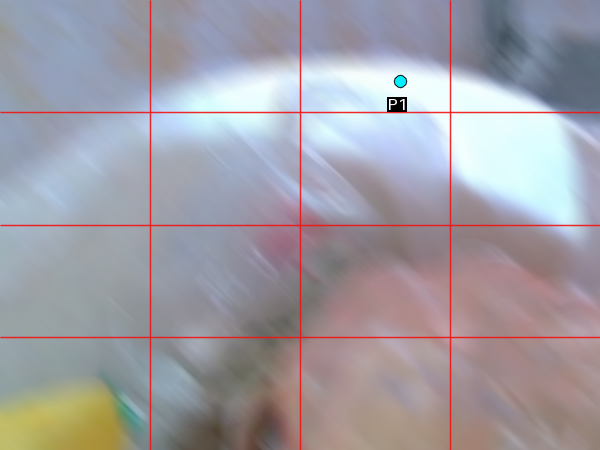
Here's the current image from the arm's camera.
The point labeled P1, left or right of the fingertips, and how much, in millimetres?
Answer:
Right: 6 millimeters
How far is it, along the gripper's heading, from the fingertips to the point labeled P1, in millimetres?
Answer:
156 millimeters
